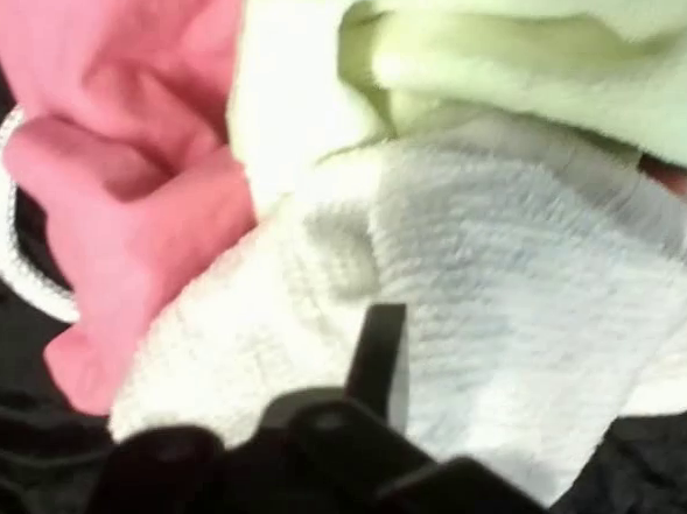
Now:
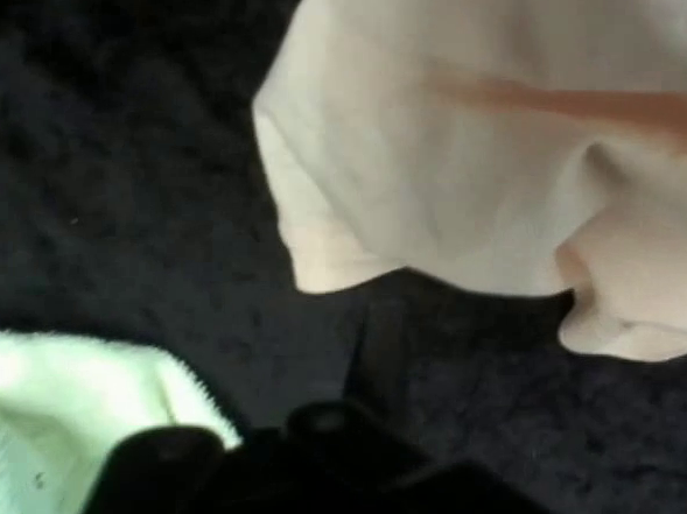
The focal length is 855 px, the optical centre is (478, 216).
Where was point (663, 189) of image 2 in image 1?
out of view
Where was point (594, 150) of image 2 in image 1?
out of view
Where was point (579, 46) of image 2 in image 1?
out of view
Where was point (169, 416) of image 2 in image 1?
out of view
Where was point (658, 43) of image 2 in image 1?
out of view
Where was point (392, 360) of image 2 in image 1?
on the gripper
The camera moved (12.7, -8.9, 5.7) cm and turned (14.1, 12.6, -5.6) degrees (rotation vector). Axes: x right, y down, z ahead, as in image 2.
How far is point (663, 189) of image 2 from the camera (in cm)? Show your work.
Same point in image 1: out of view, so can't triangulate
Depth by eye ≈ 22.0 cm
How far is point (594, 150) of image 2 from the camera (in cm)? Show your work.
Same point in image 1: out of view, so can't triangulate
Depth by eye ≈ 22.1 cm
